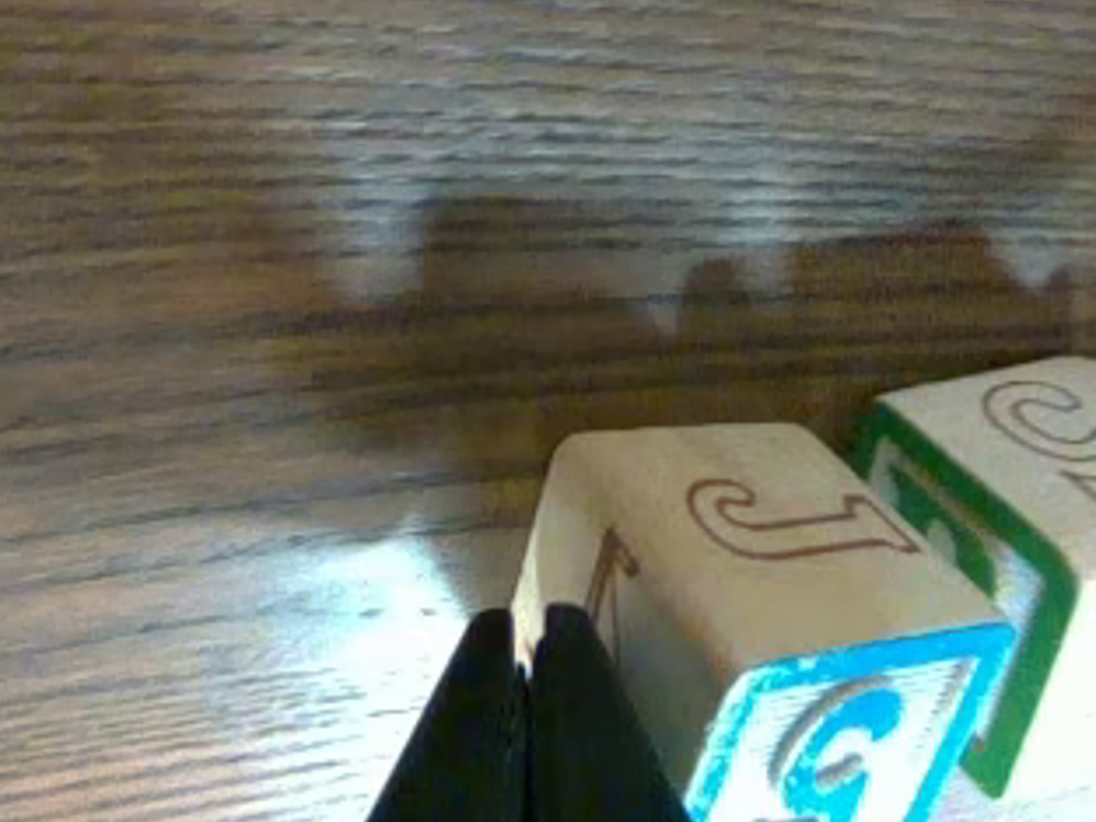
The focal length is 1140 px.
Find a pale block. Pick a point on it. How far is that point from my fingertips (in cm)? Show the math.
Where the fingertips would meet: at (528, 666), depth ≈ 9.5 cm
Pale block: at (803, 645), depth ≈ 8.1 cm
Forward = object depth - fingertip depth = 8.1 - 9.5 = -1.4 cm
Right of the fingertips ≈ 2.0 cm
Down from the fingertips ≈ -0.6 cm
Straight-line distance = √(forward² + right² + down²) = √((-1.4)² + 2.0² + (-0.6)²) = 2.5 cm
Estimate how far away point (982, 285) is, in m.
0.120
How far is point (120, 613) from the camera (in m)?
0.094
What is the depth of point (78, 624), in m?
0.093
